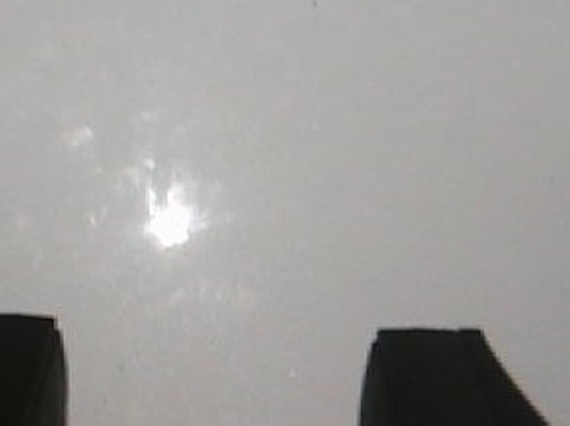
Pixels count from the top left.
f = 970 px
The photo places the surface at 90,168 at a depth of twenty-two inches.
The surface at 172,215 appears at a camera distance of twenty-one inches.
The distance between the lens and the surface at 278,50 is twenty-three inches.
From the lens, the surface at 216,208 is about twenty-one inches away.
The camera sees the surface at 174,419 at a depth of nineteen inches.
Relative to the camera, the surface at 184,303 sits at a depth of twenty inches.
In the real scene, the surface at 467,233 and the surface at 172,215 are separated by six inches, point to point.
